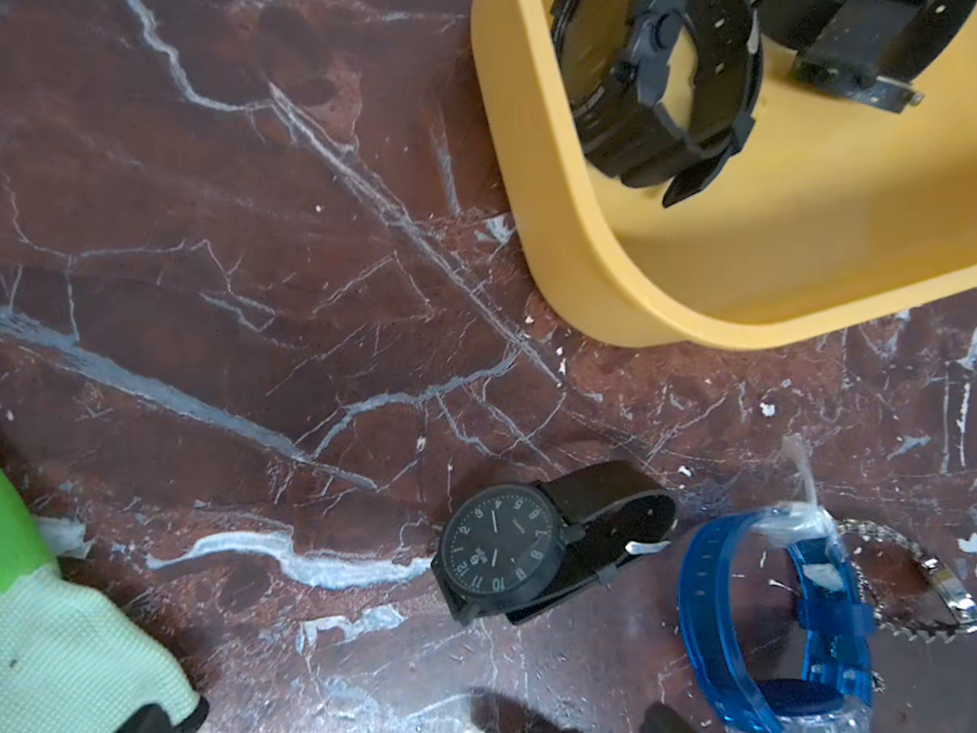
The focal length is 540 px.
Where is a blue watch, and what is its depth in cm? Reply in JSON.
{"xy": [804, 719], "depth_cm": 17.3}
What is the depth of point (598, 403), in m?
0.201
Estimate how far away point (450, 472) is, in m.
0.192
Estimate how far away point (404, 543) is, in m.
0.189
